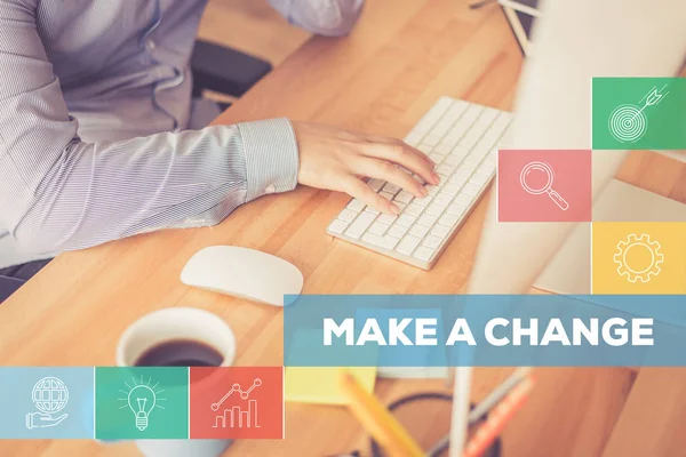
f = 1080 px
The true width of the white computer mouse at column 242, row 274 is 4.6 cm.
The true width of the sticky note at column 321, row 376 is 7.8 cm.
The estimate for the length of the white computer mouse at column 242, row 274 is 11.1 cm.
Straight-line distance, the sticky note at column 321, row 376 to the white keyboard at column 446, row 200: 25.0 cm.
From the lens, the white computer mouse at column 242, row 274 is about 100.9 cm away.
